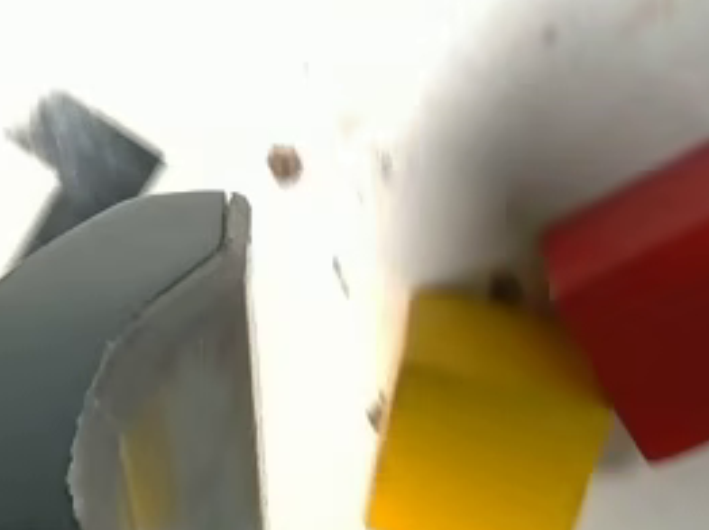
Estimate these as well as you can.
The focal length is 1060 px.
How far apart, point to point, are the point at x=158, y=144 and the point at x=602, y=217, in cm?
Approximately 9.5 centimeters.
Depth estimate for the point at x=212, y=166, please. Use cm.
Approximately 23.3 centimeters.
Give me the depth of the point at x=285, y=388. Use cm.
Approximately 25.0 centimeters.
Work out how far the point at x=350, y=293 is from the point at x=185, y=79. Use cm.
Approximately 6.0 centimeters.
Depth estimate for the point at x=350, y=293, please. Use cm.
Approximately 24.0 centimeters.
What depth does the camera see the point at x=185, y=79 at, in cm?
Approximately 22.7 centimeters.
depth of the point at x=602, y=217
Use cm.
Approximately 21.7 centimeters.
